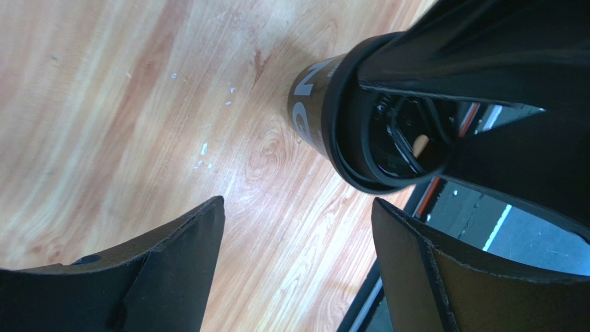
Input: How long would a straight line from the surface at (217, 44) to the surface at (307, 74) be? Round it. Tell me briefly.
Output: approx 0.07 m
Input: Could you estimate how far the surface at (112, 32) is from the camera? Round it. Tell me briefly.
Output: 0.18 m or so.
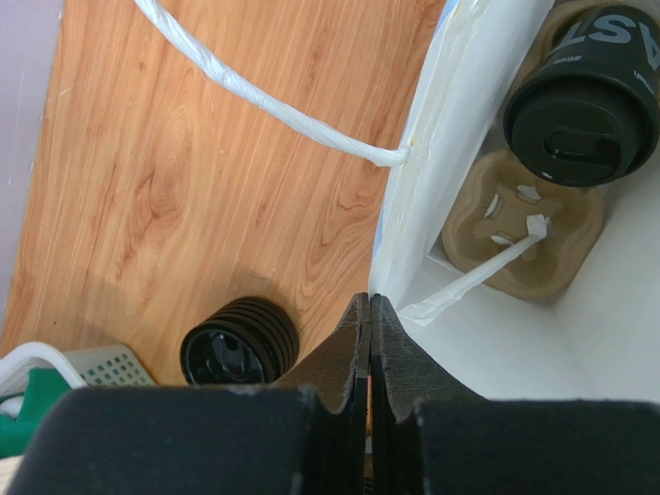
Input: How long would a straight line from the surface at (600, 155) to the surface at (178, 234) be? Round it. Tell me briefly.
Output: approx 0.39 m
Input: Could you estimate how far the surface at (3, 306) is from the camera? Round it. Tell me briefly.
Output: 0.56 m or so.
